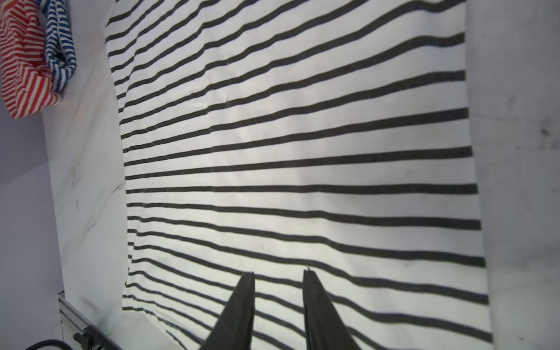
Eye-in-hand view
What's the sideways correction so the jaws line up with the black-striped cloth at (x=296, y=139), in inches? I'd say 0.7 inches right.
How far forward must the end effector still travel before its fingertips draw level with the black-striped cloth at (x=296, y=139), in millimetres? 83 millimetres.
